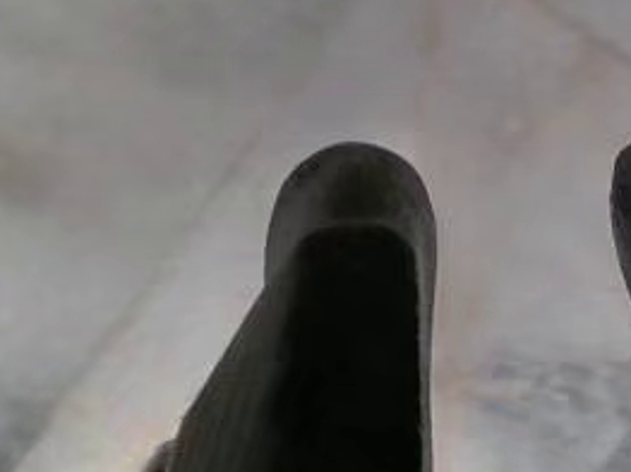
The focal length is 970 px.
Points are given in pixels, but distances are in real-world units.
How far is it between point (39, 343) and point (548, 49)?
380 millimetres

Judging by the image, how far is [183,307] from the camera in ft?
2.111

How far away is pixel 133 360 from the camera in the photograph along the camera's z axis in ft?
2.117

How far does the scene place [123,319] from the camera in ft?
2.118

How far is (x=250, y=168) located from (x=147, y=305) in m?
0.110

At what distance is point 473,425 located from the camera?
64.3 centimetres

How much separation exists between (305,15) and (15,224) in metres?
0.230

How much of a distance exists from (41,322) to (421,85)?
28.8 cm

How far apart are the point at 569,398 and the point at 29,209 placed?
372 mm

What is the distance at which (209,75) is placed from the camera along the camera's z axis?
0.637 metres

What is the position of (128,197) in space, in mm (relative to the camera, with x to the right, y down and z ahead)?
(-119, -26, 643)

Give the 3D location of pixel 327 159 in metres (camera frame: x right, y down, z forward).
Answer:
(0.001, -0.008, 0.098)

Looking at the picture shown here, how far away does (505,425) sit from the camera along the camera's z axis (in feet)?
2.101

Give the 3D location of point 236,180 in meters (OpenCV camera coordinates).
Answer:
(-0.050, -0.036, 0.640)

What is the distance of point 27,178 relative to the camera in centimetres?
64.6

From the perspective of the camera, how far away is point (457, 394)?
644 millimetres

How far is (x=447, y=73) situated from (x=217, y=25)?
0.153 meters

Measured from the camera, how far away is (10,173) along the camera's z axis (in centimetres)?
64.6
